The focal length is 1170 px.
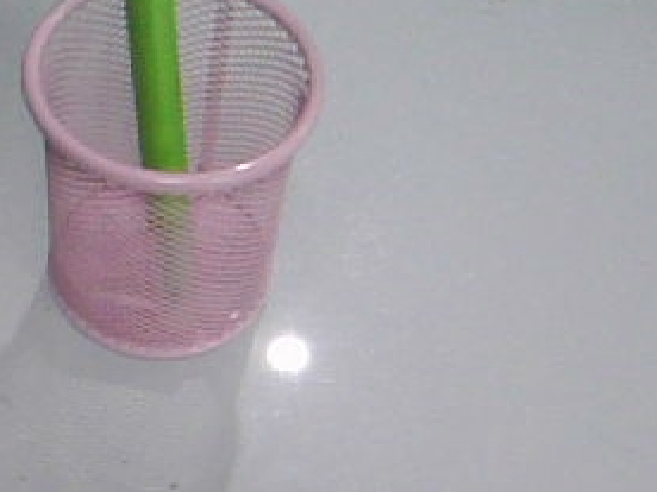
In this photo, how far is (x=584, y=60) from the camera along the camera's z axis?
531 mm

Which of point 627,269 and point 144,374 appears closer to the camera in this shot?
point 144,374

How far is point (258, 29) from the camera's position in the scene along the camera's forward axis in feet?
1.252

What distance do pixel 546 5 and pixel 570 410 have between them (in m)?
0.208

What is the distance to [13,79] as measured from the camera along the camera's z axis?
474 mm

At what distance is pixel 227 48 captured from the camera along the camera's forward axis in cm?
39.3

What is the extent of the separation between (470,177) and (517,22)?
95 mm

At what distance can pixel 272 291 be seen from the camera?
1.411 feet

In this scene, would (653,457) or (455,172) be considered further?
(455,172)

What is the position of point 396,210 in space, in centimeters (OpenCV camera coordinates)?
(2.6, -1.4, 46.4)

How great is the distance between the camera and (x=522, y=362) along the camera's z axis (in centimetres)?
43.0

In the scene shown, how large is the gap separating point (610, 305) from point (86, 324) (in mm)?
194

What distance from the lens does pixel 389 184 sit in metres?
0.471

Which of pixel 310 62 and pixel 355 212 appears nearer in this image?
pixel 310 62

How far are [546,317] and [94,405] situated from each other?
0.169m

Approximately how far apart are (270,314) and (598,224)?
0.454 ft

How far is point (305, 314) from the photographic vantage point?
42.6 centimetres

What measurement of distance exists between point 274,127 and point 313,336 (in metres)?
0.079

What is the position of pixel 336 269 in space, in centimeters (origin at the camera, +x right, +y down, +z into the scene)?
(0.3, 0.9, 44.1)

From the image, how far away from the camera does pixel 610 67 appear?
20.89 inches

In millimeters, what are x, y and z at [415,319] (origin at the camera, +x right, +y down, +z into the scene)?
(31, 27, 433)

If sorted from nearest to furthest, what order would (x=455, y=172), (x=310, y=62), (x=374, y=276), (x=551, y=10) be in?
(x=310, y=62) < (x=374, y=276) < (x=455, y=172) < (x=551, y=10)

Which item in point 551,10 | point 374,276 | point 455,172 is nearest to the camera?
point 374,276
